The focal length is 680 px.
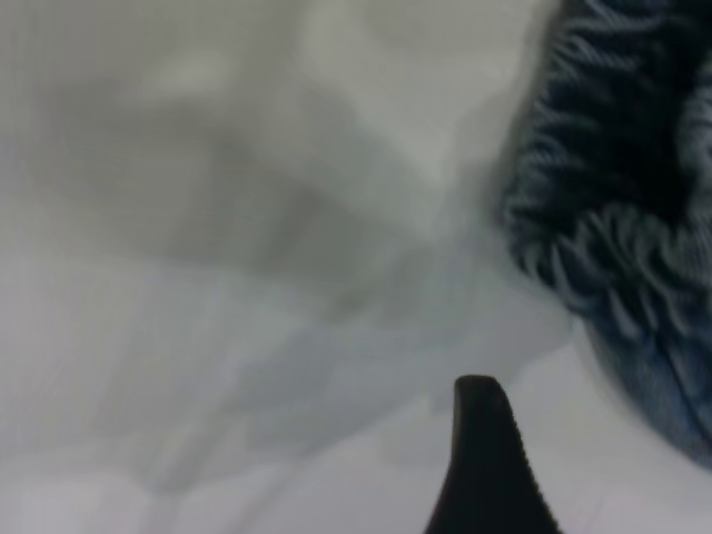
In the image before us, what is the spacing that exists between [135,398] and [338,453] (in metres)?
0.051

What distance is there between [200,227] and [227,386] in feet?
0.118

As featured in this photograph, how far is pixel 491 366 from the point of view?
6.69 inches

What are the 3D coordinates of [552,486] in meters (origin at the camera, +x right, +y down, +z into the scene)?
(0.056, 0.063, 0.203)

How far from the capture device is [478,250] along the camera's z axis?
15.2 centimetres

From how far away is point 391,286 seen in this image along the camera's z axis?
147 millimetres

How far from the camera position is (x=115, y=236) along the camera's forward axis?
0.387 ft

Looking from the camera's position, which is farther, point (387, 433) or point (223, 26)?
point (387, 433)

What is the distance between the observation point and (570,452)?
0.656 feet

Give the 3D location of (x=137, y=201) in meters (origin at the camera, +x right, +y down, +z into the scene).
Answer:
(-0.039, -0.013, 0.117)

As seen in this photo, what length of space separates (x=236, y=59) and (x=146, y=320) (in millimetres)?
50

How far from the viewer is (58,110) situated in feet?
0.348

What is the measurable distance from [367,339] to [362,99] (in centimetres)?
5.3

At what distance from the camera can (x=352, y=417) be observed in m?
0.158

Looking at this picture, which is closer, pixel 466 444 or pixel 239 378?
pixel 466 444

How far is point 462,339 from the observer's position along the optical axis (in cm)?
16.2

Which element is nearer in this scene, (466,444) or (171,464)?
(466,444)

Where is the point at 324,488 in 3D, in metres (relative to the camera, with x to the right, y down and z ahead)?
(-0.009, 0.052, 0.165)

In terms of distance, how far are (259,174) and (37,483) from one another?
0.074m

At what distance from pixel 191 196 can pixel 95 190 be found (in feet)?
0.051

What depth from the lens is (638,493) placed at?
0.739ft
